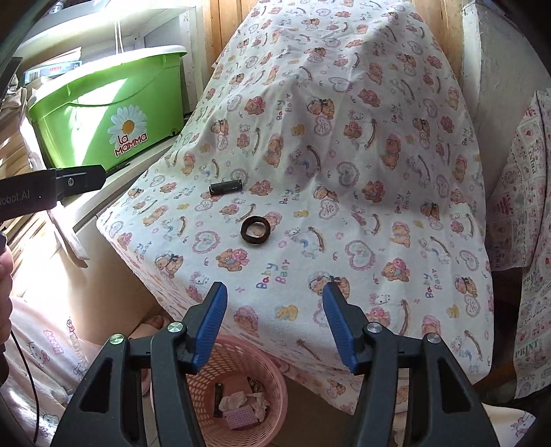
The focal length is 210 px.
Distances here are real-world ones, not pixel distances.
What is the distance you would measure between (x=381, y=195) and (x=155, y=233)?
30.6 centimetres

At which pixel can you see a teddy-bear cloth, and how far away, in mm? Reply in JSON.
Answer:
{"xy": [344, 171], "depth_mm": 272}

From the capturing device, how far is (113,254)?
0.392 m

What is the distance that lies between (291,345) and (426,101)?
15.32 inches

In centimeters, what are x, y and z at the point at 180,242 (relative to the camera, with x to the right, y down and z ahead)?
(-11.1, 1.3, 23.2)

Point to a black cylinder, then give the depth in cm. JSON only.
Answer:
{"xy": [226, 187], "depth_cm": 30.0}

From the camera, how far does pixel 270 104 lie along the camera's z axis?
0.266 m

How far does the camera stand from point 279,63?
0.844 feet

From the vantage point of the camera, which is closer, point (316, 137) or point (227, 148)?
point (316, 137)

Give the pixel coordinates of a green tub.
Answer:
[103, 110]

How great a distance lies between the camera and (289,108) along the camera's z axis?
0.256m

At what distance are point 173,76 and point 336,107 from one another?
473mm

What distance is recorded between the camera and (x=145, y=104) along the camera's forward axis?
0.381m

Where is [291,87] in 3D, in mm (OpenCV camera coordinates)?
(23, -200, 243)

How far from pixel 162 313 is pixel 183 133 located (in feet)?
1.772

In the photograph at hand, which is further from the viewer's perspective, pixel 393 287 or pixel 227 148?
pixel 227 148

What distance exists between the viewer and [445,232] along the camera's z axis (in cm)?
22.2

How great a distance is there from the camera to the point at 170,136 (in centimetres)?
51.3

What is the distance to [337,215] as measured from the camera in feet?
0.792

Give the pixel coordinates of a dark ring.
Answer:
[256,241]

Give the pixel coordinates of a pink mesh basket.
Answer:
(271,388)

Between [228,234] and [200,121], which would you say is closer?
[228,234]
